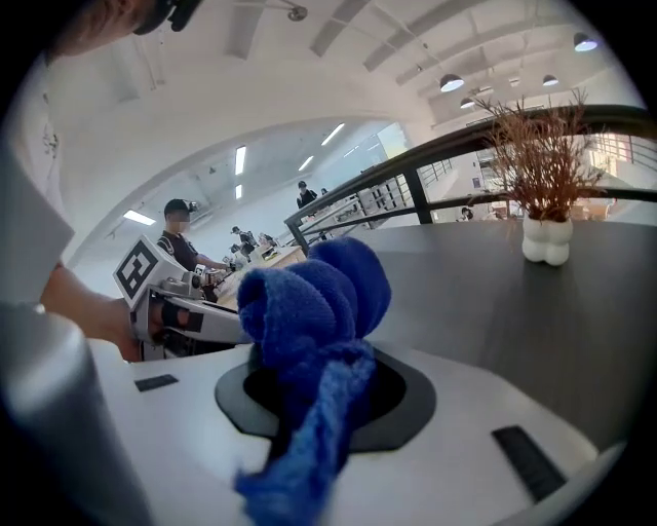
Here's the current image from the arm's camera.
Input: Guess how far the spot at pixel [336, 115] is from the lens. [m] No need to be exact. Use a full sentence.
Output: The range from the camera to the spot at pixel [336, 115] is 1.96 m.
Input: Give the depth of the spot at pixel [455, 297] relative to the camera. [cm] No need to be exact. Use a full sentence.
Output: The spot at pixel [455, 297] has a depth from the camera of 21 cm.
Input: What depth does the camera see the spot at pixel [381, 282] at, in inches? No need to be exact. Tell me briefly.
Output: The spot at pixel [381, 282] sits 4 in from the camera.
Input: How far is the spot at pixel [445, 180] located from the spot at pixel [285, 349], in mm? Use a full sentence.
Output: The 3D distance between the spot at pixel [445, 180] and the spot at pixel [285, 349] comes to 5935 mm.
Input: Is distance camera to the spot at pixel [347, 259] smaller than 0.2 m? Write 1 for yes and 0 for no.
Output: 1
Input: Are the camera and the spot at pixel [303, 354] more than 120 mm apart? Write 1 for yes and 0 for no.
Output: 0
